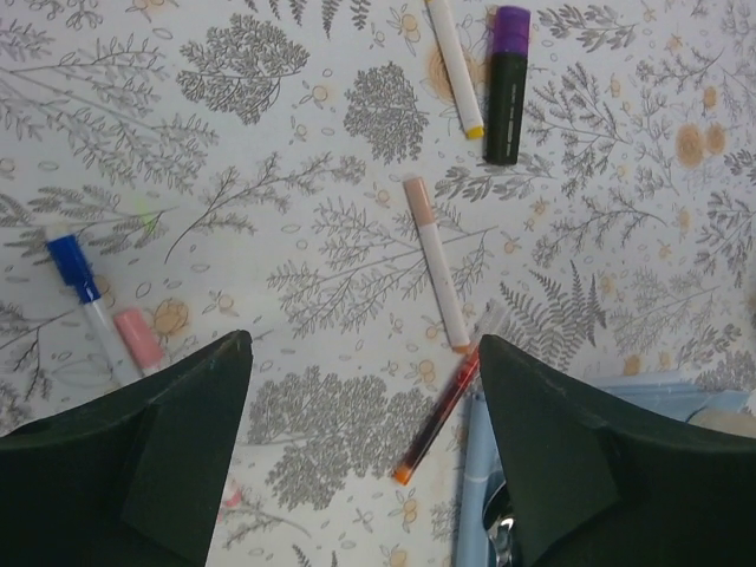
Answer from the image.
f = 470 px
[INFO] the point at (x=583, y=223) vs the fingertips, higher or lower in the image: higher
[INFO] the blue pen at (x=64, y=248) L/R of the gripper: left
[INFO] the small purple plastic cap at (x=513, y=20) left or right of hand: right
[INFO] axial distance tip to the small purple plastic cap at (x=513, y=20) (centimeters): 25.8
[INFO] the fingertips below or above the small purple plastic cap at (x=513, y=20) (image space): below
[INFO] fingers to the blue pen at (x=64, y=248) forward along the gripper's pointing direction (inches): 2.7
